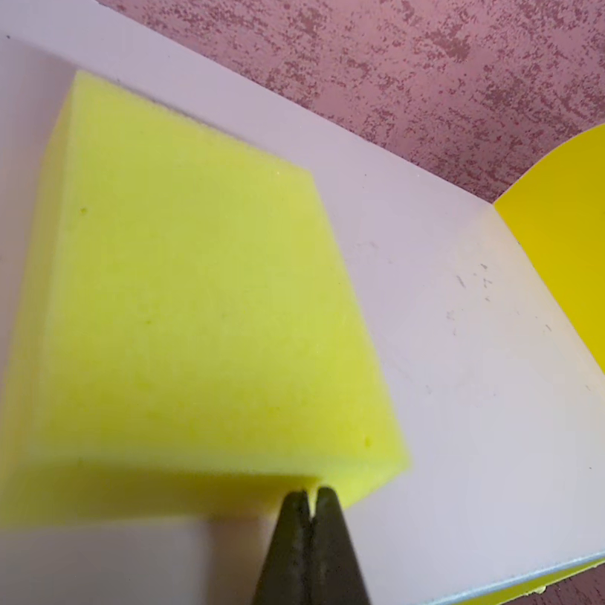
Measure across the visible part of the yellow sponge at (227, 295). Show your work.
Real span ≈ 8.7 cm
Endpoints: (190, 515), (252, 148)
Apparent span = √((252 - 190)² + (515 - 148)²) = 372 px
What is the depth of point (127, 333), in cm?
8.4
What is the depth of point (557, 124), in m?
0.468
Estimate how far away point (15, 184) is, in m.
0.118
